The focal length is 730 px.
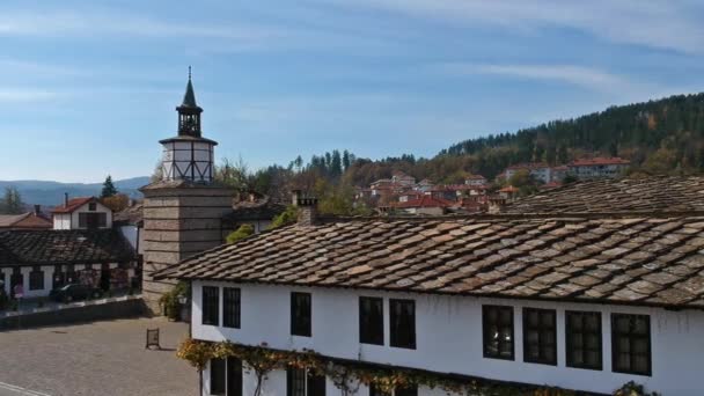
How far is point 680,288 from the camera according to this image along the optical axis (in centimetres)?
1231

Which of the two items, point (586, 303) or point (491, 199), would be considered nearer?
point (586, 303)

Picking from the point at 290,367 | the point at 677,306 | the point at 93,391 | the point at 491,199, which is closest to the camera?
the point at 677,306

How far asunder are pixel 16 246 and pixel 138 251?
7.82m

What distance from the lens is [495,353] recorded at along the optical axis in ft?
48.9

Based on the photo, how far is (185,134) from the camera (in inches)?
1695

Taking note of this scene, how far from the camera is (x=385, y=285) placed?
15.5m

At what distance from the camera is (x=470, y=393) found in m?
15.0

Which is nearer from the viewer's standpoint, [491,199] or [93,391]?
[93,391]

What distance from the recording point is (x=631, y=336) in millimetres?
13312

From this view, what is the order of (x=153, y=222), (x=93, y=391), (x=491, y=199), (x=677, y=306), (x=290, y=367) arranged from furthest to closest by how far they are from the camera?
1. (x=153, y=222)
2. (x=491, y=199)
3. (x=93, y=391)
4. (x=290, y=367)
5. (x=677, y=306)

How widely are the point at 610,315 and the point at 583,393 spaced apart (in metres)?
1.57

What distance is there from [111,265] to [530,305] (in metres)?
39.6

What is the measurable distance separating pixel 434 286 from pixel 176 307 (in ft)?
89.0

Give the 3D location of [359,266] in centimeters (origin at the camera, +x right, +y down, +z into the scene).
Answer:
(17, 160, 1694)

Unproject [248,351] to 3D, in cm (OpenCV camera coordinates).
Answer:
(-269, 399, 1898)

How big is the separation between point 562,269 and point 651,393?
2.69 meters

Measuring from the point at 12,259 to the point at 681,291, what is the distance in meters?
40.8

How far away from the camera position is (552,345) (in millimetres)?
14188

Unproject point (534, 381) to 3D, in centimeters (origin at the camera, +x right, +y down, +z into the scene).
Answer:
(357, 359, 1429)

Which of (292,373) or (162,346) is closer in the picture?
(292,373)

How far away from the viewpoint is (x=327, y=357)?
57.3ft

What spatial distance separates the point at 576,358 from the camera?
13.9m
